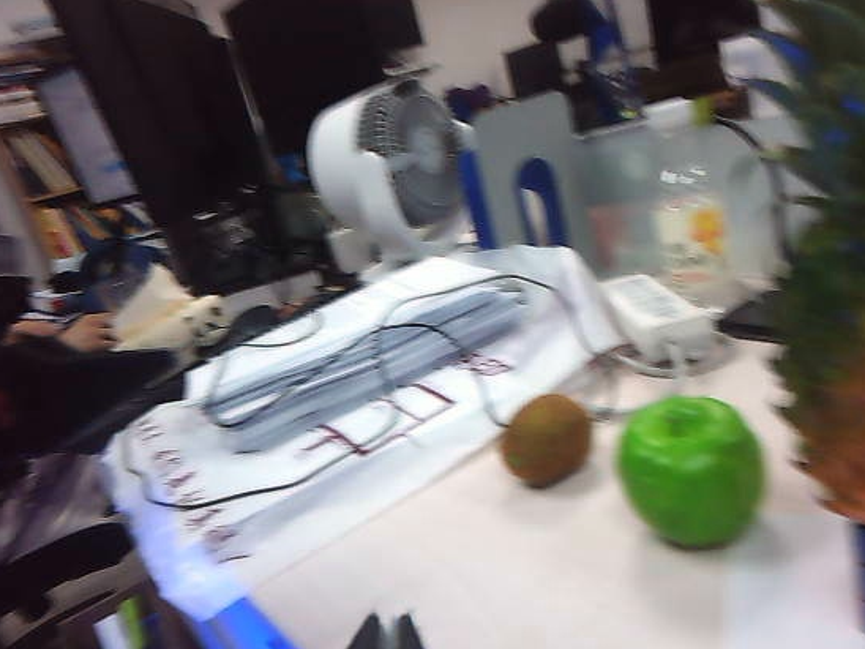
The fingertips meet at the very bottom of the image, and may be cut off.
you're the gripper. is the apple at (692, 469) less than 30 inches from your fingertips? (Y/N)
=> Y
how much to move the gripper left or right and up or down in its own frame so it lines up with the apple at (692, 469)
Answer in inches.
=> 5 inches to the right, 6 inches down
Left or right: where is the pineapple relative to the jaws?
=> Right
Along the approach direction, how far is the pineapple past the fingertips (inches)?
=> 6 inches
